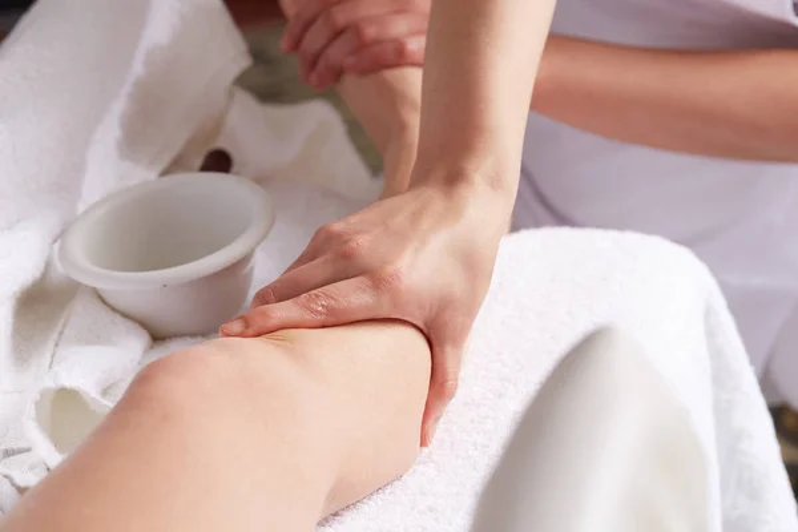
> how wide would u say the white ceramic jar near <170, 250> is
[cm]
About 12.3 cm.
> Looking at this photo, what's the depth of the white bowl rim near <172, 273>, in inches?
Its depth is about 27.5 in.
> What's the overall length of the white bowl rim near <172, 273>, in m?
Estimated 0.122 m.
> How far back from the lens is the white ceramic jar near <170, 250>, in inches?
It's roughly 31.1 in from the lens.
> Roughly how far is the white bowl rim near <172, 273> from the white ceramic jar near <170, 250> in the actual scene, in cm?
I get 9.3 cm.
